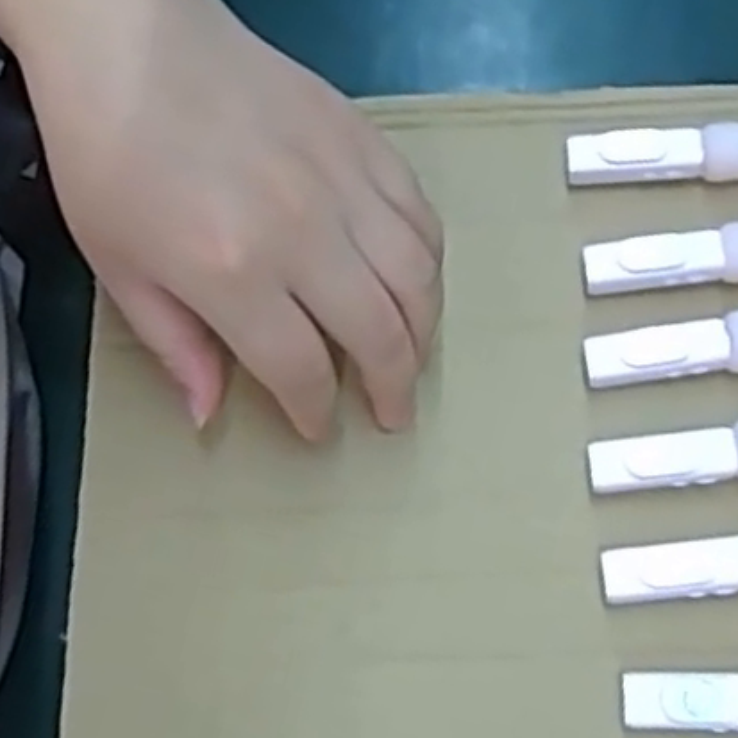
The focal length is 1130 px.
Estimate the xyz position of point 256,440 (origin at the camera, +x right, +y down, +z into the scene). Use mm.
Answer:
(-37, 23, 379)

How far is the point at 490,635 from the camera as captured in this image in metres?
0.351

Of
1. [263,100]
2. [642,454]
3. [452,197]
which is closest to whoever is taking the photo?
[263,100]

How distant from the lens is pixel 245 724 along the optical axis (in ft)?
1.151

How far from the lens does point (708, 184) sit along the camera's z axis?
0.382m

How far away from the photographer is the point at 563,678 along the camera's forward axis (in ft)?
1.128

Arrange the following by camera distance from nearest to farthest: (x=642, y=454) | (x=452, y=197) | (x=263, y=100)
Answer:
(x=263, y=100)
(x=642, y=454)
(x=452, y=197)

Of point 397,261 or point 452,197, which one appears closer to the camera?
point 397,261

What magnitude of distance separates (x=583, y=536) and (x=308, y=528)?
0.088 metres

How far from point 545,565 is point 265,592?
0.089 m

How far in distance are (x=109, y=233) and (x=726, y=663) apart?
0.220 metres

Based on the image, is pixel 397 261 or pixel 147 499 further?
pixel 147 499

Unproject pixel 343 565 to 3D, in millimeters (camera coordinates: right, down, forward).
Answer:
(-8, 62, 363)

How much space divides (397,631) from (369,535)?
1.24 inches

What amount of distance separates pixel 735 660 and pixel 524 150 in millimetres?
184

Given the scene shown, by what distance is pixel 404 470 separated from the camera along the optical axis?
1.218 feet

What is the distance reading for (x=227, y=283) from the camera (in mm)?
306

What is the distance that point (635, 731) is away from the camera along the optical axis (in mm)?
335

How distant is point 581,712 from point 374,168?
17.4cm

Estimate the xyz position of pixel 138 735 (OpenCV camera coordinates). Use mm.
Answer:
(-69, 110, 350)

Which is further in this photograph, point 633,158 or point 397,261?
point 633,158

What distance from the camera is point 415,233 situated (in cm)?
33.5

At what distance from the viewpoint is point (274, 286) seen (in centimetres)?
31.1
